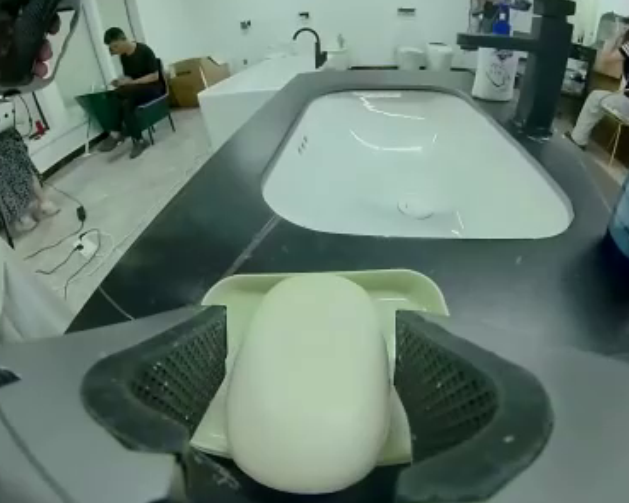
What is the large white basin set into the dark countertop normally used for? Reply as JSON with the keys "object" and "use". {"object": "sink", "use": "washing hands and face"}
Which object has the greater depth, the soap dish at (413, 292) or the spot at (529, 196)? spot at (529, 196)
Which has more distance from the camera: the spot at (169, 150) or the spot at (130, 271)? spot at (169, 150)
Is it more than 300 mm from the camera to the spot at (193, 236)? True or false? False
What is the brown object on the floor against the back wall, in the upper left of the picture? A cardboard box
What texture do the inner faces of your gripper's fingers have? They have a dark, grid-like texture of small raised bumps or holes.
